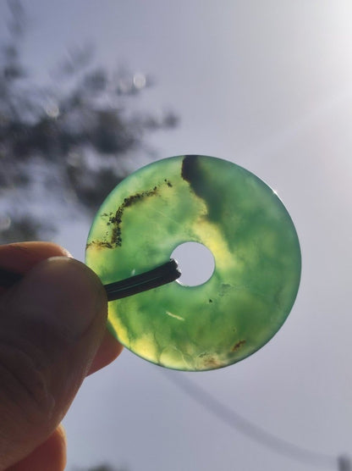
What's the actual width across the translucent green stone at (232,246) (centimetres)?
4
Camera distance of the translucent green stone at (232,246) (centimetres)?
13
